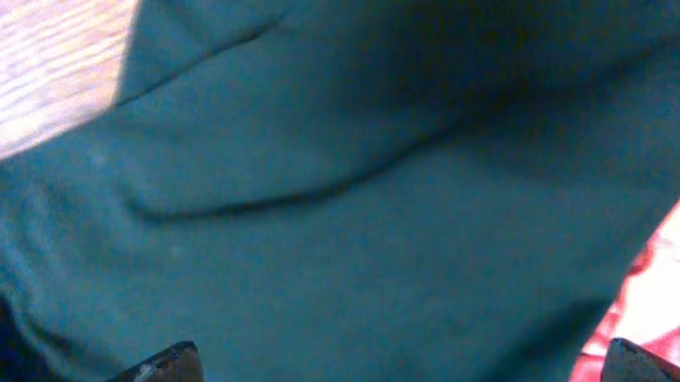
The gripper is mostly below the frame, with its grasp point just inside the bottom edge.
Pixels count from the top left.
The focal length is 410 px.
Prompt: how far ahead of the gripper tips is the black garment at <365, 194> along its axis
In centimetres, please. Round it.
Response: About 14 centimeters, forward only.

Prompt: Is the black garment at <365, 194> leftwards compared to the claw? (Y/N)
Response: Y

